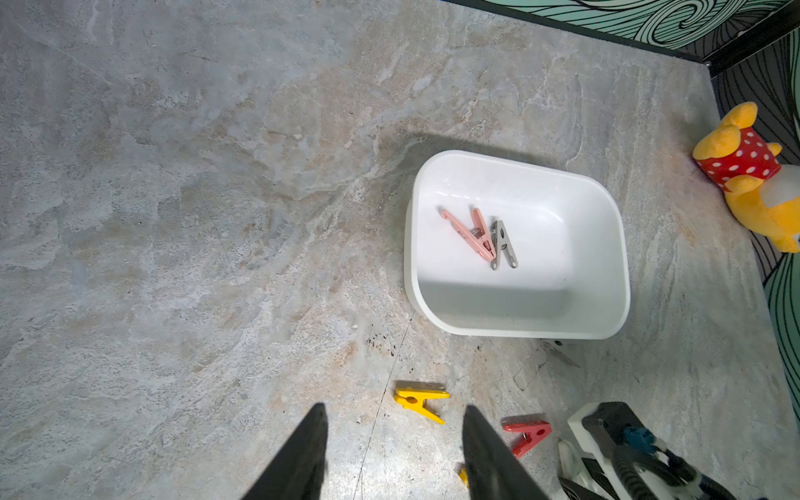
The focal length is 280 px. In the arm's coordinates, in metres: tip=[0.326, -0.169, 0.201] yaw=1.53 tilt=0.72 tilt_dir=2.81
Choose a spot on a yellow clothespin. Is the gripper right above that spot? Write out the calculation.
Yellow clothespin: at (412, 398)
Where the gripper would land: (347, 353)
Error right in the picture ≈ 0.066 m
Error up in the picture ≈ -0.042 m
Picture right, in the arm's axes = (cos(yaw), sin(yaw)) = (cos(1.53), sin(1.53)) = (0.041, 0.999)
Picture up, in the arm's axes = (-sin(yaw), cos(yaw)) = (-0.999, 0.041)
Move = error right · picture right + error up · picture up = 0.066 · (0.041, 0.999) + (-0.042) · (-0.999, 0.041) = (0.045, 0.064) m
Target = tip + move = (0.326, -0.169) + (0.045, 0.064) = (0.371, -0.105) m
Distance to move = √(0.045² + 0.064²) = 0.078 m
Lined up (within 0.02 m)? 0.078 ≥ 0.02, so no
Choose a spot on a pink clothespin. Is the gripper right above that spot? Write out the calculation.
Pink clothespin: at (479, 240)
Where the gripper would land: (347, 353)
Error right in the picture ≈ 0.145 m
Error up in the picture ≈ 0.113 m
Picture right, in the arm's axes = (cos(yaw), sin(yaw)) = (cos(1.53), sin(1.53)) = (0.041, 0.999)
Picture up, in the arm's axes = (-sin(yaw), cos(yaw)) = (-0.999, 0.041)
Move = error right · picture right + error up · picture up = 0.145 · (0.041, 0.999) + 0.113 · (-0.999, 0.041) = (-0.107, 0.149) m
Target = tip + move = (0.326, -0.169) + (-0.107, 0.149) = (0.219, -0.020) m
Distance to move = √((-0.107)² + 0.149²) = 0.183 m
Lined up (within 0.02 m)? 0.183 ≥ 0.02, so no
